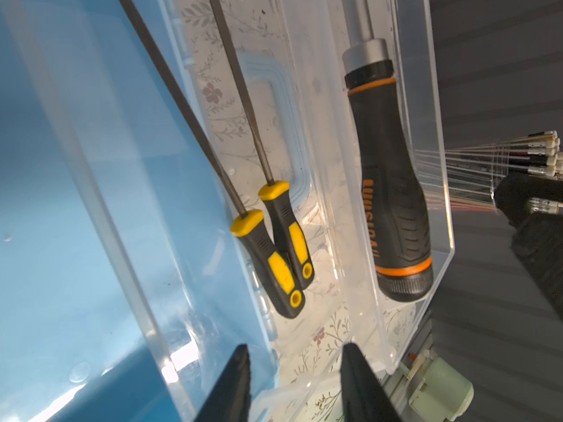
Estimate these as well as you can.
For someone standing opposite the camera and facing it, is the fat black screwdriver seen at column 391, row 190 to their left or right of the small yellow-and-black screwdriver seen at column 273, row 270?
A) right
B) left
B)
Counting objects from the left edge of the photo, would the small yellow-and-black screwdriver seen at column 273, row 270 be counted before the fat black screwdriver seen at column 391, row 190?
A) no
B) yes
B)
